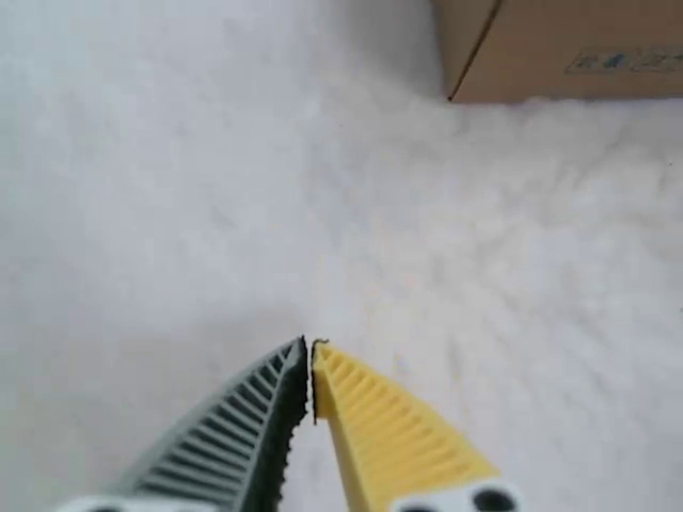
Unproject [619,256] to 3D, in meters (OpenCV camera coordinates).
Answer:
(0.089, 0.000, 0.155)

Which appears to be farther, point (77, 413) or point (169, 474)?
point (77, 413)

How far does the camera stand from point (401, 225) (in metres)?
0.153

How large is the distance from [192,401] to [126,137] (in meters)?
0.088

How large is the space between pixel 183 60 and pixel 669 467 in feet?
0.658

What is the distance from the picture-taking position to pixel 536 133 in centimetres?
16.4

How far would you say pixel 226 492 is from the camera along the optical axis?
77 millimetres

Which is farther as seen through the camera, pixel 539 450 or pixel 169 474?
pixel 539 450

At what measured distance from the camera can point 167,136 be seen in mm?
160

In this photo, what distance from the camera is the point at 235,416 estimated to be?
9.4cm

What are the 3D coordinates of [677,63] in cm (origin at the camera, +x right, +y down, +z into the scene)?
(10.4, -6.0, 14.9)

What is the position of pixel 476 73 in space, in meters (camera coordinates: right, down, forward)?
(0.042, -0.057, 0.150)

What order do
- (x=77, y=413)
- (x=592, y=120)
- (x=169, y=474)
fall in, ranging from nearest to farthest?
1. (x=169, y=474)
2. (x=77, y=413)
3. (x=592, y=120)

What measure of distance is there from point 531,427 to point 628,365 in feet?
0.118

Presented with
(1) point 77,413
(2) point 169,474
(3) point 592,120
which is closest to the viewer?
(2) point 169,474

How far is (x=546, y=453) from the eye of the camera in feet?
0.458

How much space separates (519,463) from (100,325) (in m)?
0.128

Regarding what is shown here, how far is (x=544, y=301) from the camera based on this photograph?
150mm

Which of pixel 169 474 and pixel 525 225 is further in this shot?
pixel 525 225

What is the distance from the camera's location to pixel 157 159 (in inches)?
6.21

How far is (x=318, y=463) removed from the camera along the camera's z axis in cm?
13.7

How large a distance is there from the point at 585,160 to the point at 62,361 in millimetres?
175

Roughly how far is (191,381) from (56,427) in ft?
0.127
